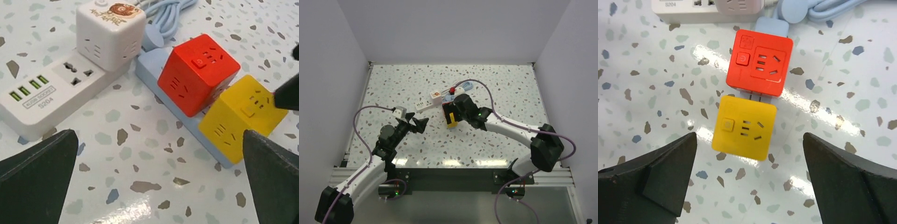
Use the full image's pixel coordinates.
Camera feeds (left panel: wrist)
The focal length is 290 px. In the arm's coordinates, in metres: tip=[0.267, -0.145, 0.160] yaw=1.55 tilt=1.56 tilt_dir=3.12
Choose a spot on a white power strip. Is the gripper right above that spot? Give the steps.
White power strip: at (56, 90)
Going straight down, the gripper lands at: (116, 221)
Offset right in the image ≈ -0.080 m
Offset up in the image ≈ 0.110 m
Image right, in the arm's axes = (cos(yaw), sin(yaw)) = (cos(1.55), sin(1.55)) = (0.021, 1.000)
Image up, in the arm's axes = (-sin(yaw), cos(yaw)) = (-1.000, 0.021)
Move = offset right * image right + offset up * image up = -0.080 * (0.021, 1.000) + 0.110 * (-1.000, 0.021) = (-0.112, -0.078) m
New position = tip + move = (0.267, -0.145) + (-0.112, -0.078) = (0.155, -0.223) m
Length of the move = sqrt((-0.112)^2 + (-0.078)^2) = 0.136 m
Lined up (within 0.02 m)? 0.136 >= 0.02, so no
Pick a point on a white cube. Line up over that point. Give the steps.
White cube: at (111, 31)
Going straight down, the gripper lands at: (116, 221)
Offset right in the image ≈ -0.038 m
Offset up in the image ≈ 0.146 m
Image right, in the arm's axes = (cos(yaw), sin(yaw)) = (cos(1.55), sin(1.55)) = (0.021, 1.000)
Image up, in the arm's axes = (-sin(yaw), cos(yaw)) = (-1.000, 0.021)
Move = offset right * image right + offset up * image up = -0.038 * (0.021, 1.000) + 0.146 * (-1.000, 0.021) = (-0.147, -0.035) m
New position = tip + move = (0.267, -0.145) + (-0.147, -0.035) = (0.120, -0.180) m
Length of the move = sqrt((-0.147)^2 + (-0.035)^2) = 0.151 m
Lined up to begin with (within 0.02 m)? 0.151 >= 0.02, so no
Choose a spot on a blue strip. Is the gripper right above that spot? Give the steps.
Blue strip: at (150, 68)
Going straight down, the gripper lands at: (116, 221)
Offset right in the image ≈ 0.015 m
Offset up in the image ≈ 0.170 m
Image right, in the arm's axes = (cos(yaw), sin(yaw)) = (cos(1.55), sin(1.55)) = (0.021, 1.000)
Image up, in the arm's axes = (-sin(yaw), cos(yaw)) = (-1.000, 0.021)
Move = offset right * image right + offset up * image up = 0.015 * (0.021, 1.000) + 0.170 * (-1.000, 0.021) = (-0.170, 0.019) m
New position = tip + move = (0.267, -0.145) + (-0.170, 0.019) = (0.097, -0.126) m
Length of the move = sqrt((-0.170)^2 + 0.019^2) = 0.171 m
Lined up (within 0.02 m)? 0.171 >= 0.02, so no
